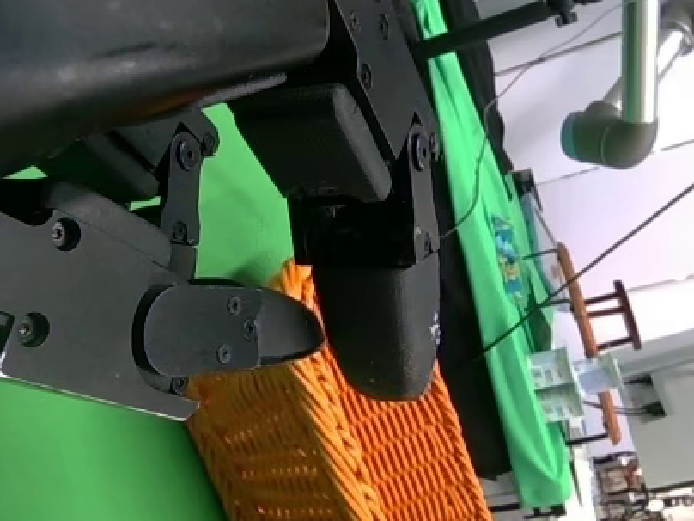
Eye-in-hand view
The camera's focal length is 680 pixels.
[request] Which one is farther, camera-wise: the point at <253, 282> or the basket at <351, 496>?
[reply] the point at <253, 282>
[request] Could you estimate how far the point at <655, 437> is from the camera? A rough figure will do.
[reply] 1300 millimetres
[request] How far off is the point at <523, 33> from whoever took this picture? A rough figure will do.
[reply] 1690 millimetres
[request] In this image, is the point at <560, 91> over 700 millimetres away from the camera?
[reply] yep
